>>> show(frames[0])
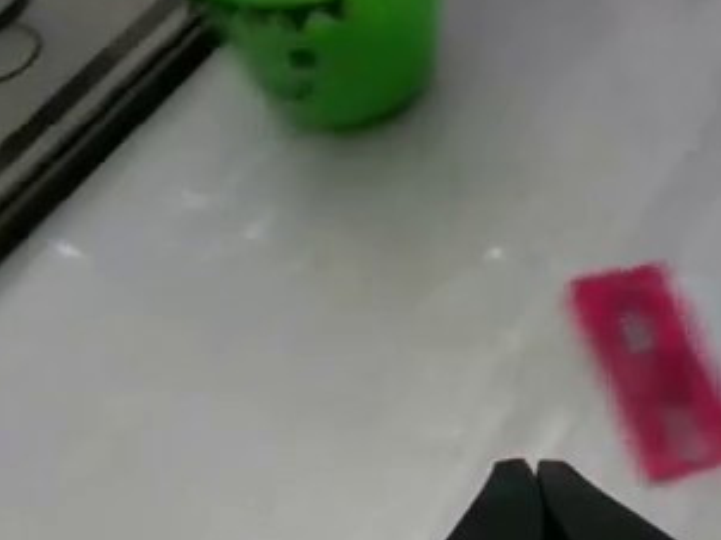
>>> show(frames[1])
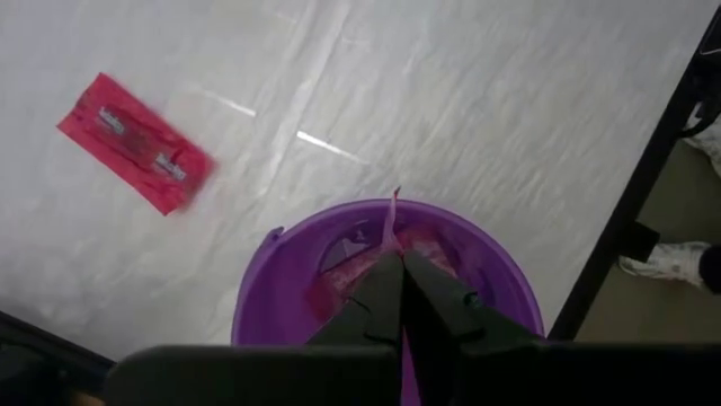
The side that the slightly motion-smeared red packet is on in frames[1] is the left.
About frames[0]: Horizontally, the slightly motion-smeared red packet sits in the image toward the right.
